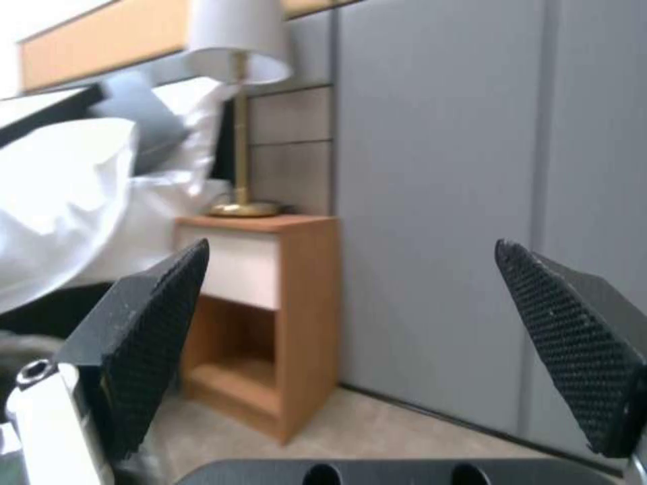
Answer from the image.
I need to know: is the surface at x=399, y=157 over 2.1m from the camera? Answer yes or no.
No.

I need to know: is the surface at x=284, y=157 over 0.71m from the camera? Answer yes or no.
Yes.

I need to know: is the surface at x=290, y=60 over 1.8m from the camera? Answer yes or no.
No.

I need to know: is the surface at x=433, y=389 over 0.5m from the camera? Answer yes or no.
Yes.

